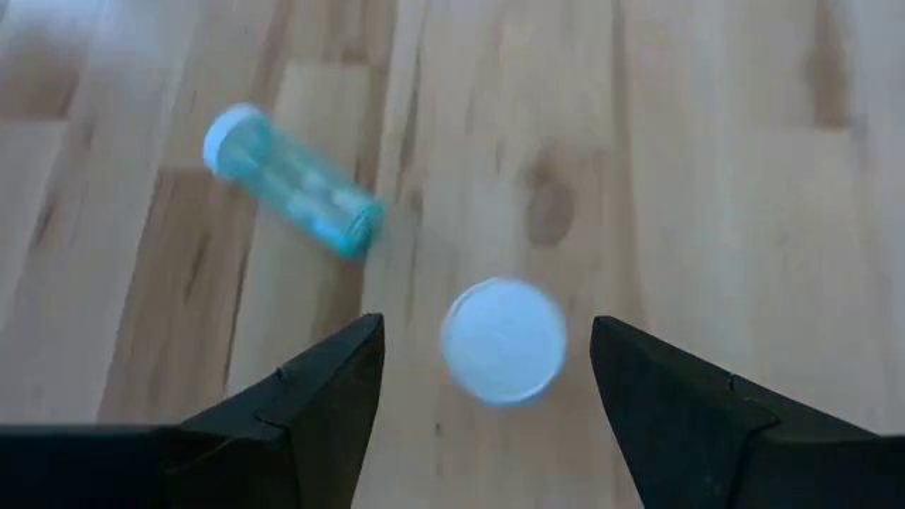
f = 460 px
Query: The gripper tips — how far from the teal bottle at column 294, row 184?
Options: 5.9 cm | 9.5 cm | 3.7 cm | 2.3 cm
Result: 9.5 cm
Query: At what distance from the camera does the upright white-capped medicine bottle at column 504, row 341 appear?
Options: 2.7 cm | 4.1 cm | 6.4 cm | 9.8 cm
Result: 9.8 cm
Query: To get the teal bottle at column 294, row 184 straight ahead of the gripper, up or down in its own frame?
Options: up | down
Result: up
